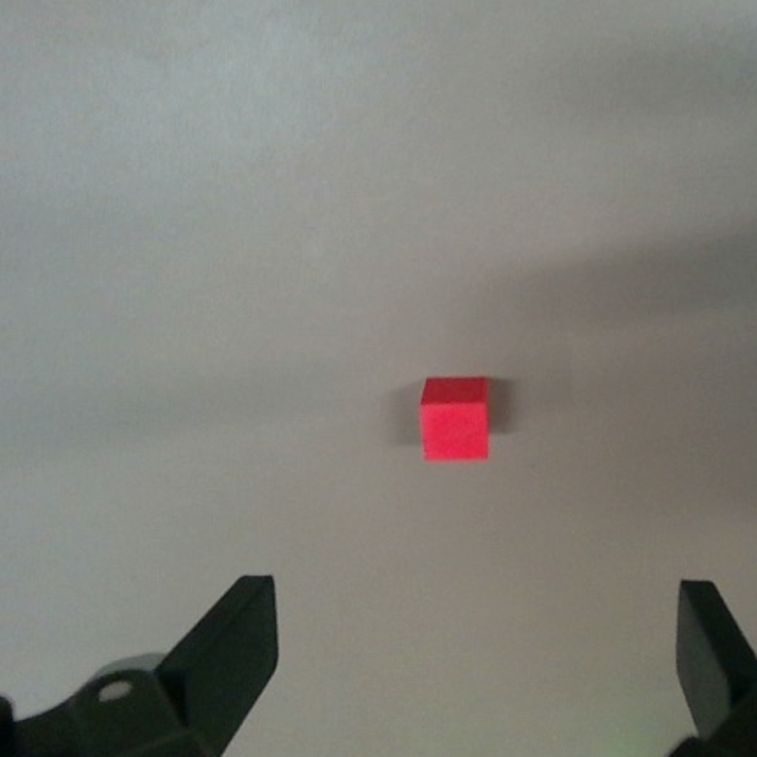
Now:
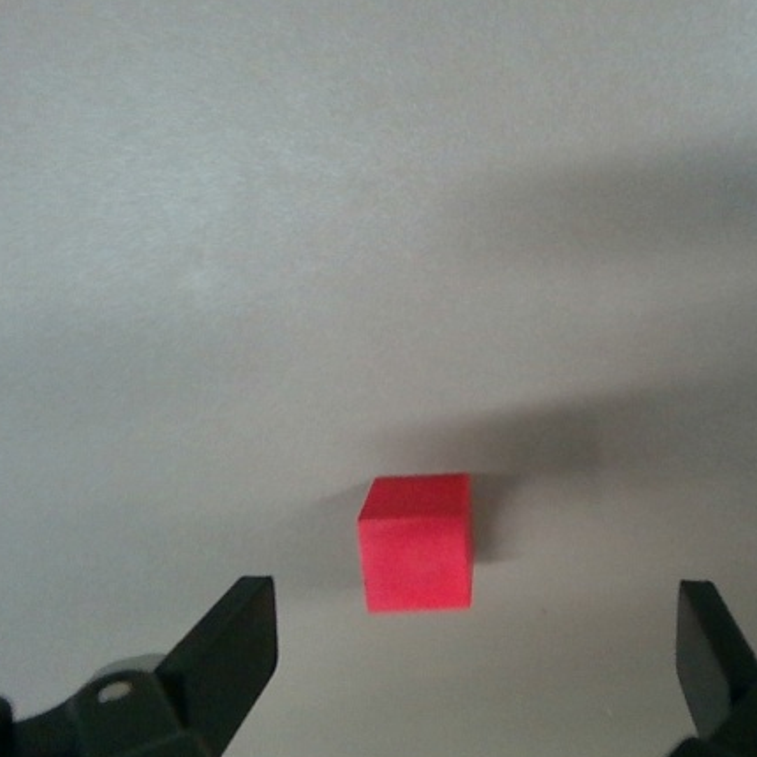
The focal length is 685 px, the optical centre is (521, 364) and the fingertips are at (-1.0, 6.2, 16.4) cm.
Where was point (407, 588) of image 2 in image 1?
[449, 446]
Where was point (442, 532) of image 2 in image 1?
[472, 414]
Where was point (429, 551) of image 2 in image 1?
[463, 425]
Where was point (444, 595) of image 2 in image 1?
[471, 450]
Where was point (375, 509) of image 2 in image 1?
[430, 397]
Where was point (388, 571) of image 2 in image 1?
[437, 436]
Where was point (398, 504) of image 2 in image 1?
[444, 394]
